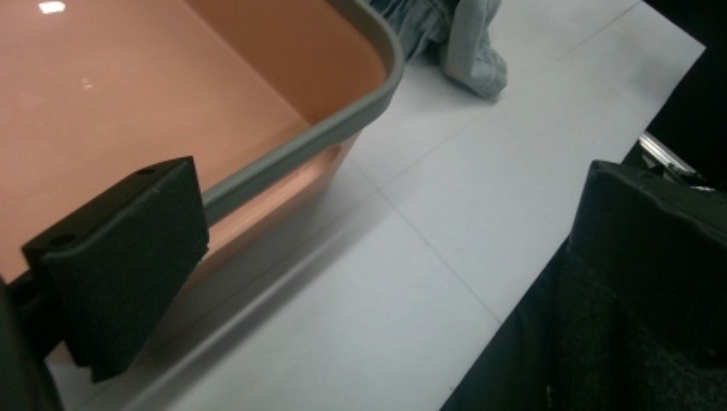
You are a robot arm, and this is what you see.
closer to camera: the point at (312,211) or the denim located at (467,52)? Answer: point at (312,211)
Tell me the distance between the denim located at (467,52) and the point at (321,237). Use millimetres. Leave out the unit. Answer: 172
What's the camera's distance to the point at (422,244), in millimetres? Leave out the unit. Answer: 224
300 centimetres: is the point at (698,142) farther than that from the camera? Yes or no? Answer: No.
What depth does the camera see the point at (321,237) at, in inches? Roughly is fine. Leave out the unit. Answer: 8
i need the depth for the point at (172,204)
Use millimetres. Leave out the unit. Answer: 75
